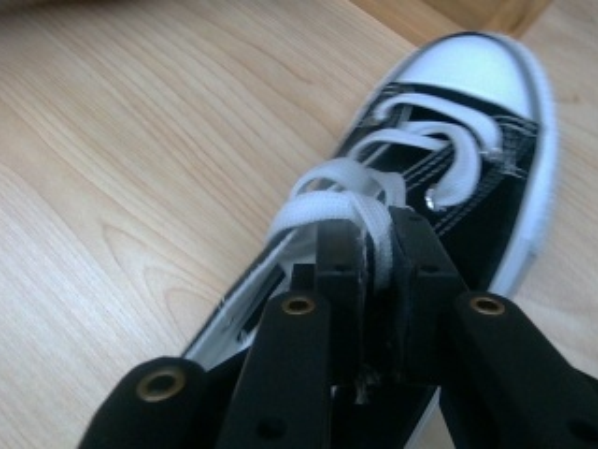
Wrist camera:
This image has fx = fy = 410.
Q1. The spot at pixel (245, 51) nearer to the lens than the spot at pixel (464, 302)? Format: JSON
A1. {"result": false}

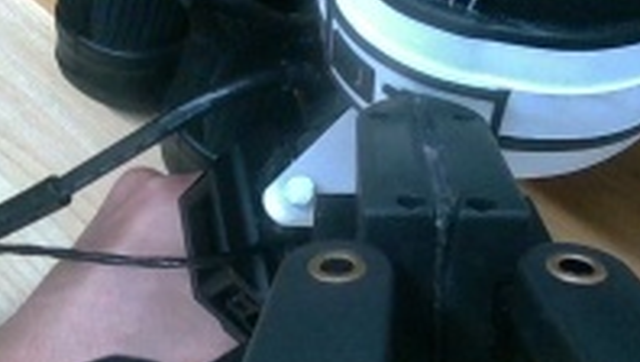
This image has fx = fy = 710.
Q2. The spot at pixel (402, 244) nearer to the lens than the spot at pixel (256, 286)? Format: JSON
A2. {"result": true}

